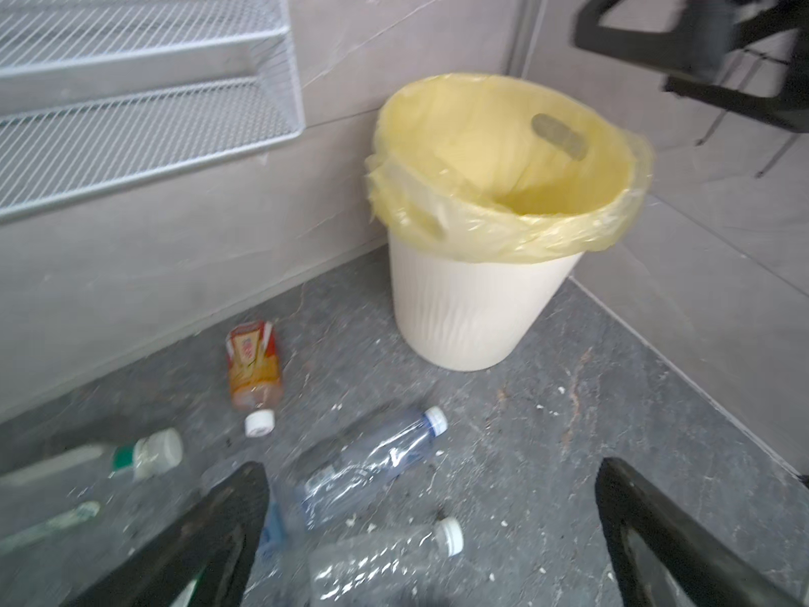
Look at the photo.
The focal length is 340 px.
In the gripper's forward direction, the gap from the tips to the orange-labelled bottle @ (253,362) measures 28 centimeters.
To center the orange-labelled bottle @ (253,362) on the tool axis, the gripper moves 22 centimeters to the left and 18 centimeters down.
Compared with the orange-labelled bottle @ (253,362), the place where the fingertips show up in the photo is lower.
